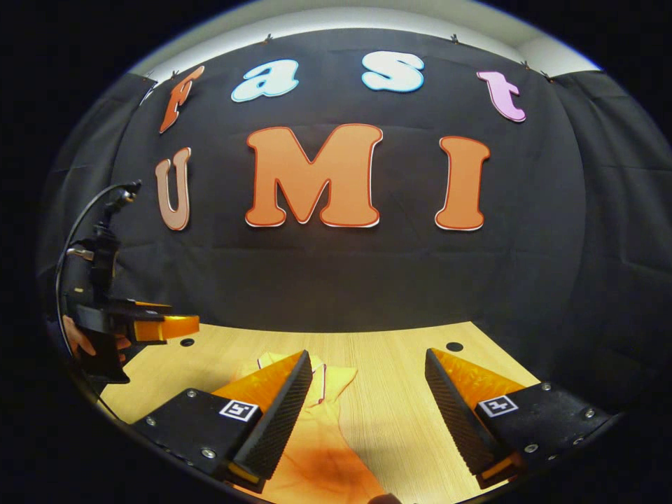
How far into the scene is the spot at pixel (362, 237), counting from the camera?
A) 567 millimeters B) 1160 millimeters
A
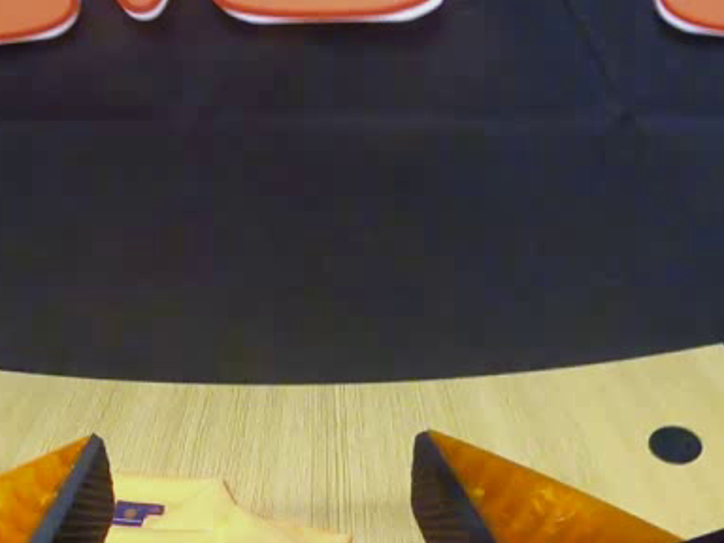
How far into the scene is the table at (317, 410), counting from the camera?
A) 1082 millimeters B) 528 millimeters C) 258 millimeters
B
